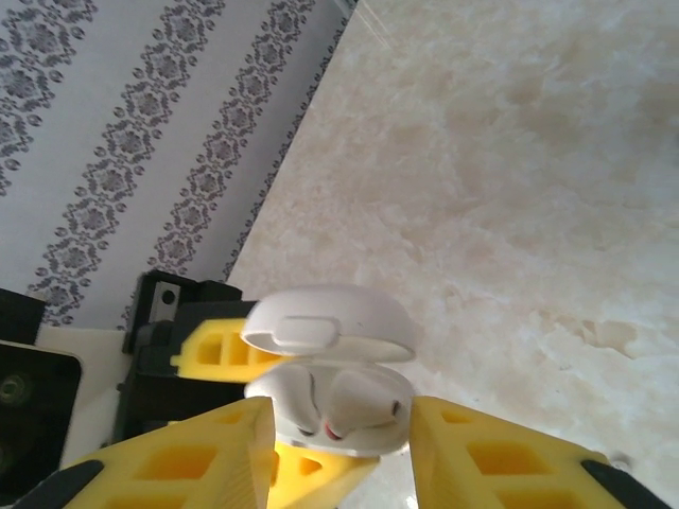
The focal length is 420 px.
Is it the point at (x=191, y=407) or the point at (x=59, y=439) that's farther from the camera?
the point at (x=191, y=407)

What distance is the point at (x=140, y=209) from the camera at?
around 62.3 centimeters

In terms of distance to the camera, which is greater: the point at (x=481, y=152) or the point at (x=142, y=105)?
the point at (x=142, y=105)

